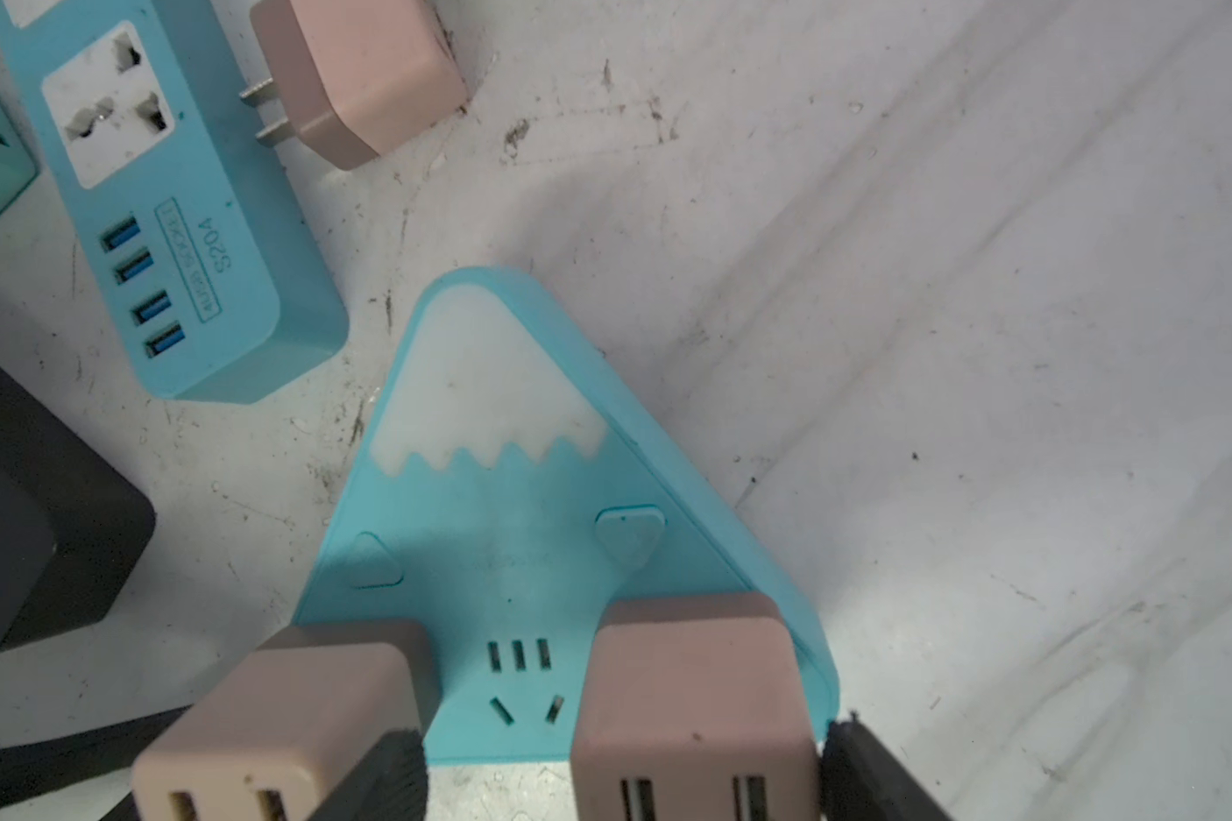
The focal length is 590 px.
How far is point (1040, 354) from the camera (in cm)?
16.0
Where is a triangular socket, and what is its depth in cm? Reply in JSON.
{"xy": [513, 539], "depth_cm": 13.9}
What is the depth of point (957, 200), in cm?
16.3
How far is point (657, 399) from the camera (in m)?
0.175
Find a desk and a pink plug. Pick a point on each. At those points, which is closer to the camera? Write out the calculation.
Desk: at (1059, 274), depth ≈ 15.9 cm
Pink plug: at (696, 730), depth ≈ 9.5 cm
Depths: 9.5 < 15.9
Closer: pink plug
